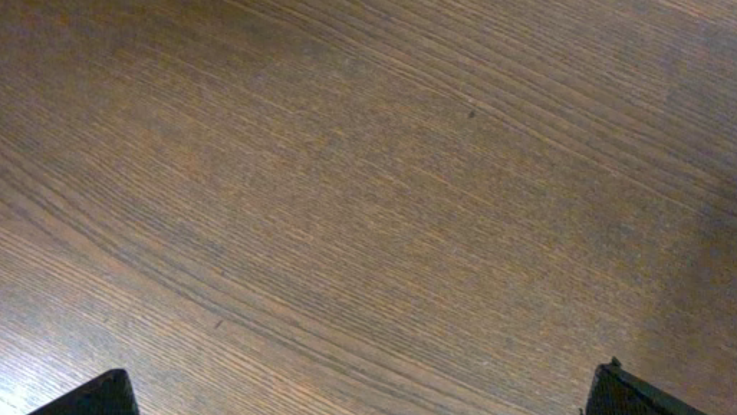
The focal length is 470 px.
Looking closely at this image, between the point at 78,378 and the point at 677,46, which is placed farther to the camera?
the point at 677,46

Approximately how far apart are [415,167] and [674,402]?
0.20 meters

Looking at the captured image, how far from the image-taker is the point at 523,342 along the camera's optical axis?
9.57 inches

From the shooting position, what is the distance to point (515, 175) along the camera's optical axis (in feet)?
0.84

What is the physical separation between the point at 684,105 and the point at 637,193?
5.8cm

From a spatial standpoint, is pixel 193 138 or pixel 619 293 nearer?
pixel 619 293

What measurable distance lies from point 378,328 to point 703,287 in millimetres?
174

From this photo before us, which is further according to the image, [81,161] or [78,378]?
[81,161]

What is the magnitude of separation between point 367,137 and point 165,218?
0.12 m

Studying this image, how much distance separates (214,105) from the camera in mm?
270

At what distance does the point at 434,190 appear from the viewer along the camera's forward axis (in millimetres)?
258

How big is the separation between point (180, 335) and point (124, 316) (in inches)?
1.31

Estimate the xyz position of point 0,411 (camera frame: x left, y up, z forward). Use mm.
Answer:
(200, -111, 245)

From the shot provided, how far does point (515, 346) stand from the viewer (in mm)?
243

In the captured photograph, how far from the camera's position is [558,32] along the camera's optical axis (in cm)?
27.1

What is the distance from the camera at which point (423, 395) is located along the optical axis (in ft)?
0.79

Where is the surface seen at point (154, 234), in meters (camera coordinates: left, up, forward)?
(0.120, -0.015, 0.258)

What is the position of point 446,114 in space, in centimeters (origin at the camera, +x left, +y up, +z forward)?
(-4.3, 5.2, 26.5)

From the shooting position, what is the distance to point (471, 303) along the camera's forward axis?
0.811 ft

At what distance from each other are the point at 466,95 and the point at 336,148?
0.259 ft

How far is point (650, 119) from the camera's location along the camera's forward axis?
0.855ft
